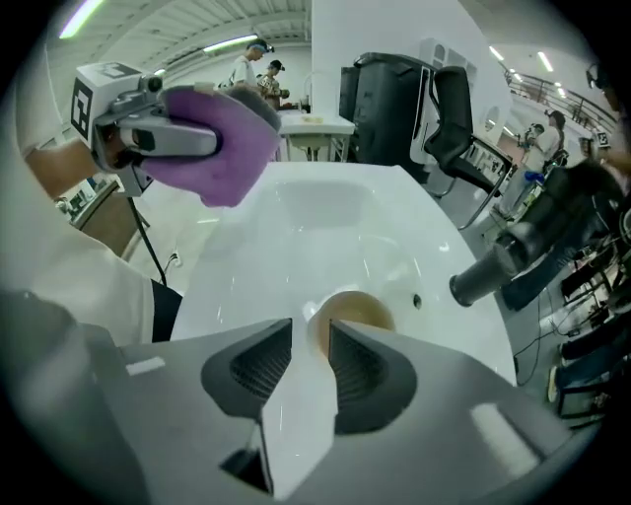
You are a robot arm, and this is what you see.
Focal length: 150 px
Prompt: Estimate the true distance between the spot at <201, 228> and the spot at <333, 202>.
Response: 166.8 centimeters or so.

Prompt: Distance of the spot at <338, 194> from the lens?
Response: 28.7 centimeters from the camera.

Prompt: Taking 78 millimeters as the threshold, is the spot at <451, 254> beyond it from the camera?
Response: Yes

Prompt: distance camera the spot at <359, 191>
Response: Maybe 28.2 centimeters.

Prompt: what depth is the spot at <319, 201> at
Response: Maybe 28.4 centimeters.

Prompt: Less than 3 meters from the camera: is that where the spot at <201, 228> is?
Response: Yes

